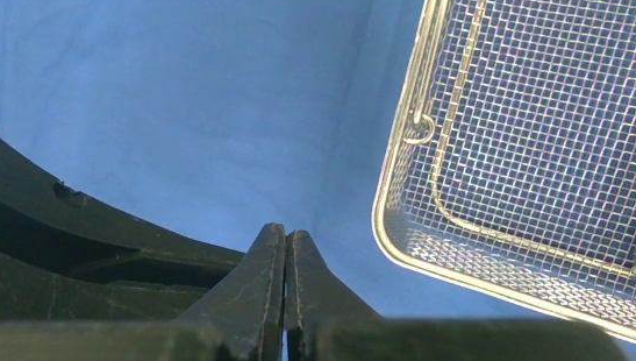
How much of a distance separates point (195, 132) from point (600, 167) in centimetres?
27.2

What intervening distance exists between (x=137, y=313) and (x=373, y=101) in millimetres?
245

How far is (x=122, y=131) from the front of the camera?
1.311ft

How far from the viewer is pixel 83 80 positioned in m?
0.407

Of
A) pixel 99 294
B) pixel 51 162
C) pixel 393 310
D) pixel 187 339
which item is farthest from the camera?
pixel 51 162

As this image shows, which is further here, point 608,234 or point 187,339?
point 608,234

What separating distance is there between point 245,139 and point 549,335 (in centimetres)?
34.3

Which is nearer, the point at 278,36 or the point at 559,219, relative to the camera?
the point at 559,219

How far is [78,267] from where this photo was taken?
0.413 ft

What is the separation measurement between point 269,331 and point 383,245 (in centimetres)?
20.3

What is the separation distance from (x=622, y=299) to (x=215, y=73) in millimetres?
299

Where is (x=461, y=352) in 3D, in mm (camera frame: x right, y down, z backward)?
(9, 11, -33)

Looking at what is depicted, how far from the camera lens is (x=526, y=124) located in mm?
309

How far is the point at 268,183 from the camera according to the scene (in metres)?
0.365

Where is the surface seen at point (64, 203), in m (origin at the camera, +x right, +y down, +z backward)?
(-0.064, 0.006, -0.123)

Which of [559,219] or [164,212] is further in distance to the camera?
[164,212]

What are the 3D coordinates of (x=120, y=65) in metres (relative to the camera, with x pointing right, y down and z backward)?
(-0.159, -0.092, -0.396)

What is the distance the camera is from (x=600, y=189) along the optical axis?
299 millimetres

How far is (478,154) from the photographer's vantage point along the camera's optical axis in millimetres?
319

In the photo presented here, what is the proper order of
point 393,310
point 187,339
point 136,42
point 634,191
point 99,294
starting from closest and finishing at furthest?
point 187,339
point 99,294
point 634,191
point 393,310
point 136,42

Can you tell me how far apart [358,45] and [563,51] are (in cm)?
12.4

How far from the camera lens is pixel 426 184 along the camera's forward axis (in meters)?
0.330

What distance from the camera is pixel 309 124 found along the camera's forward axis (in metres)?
0.352
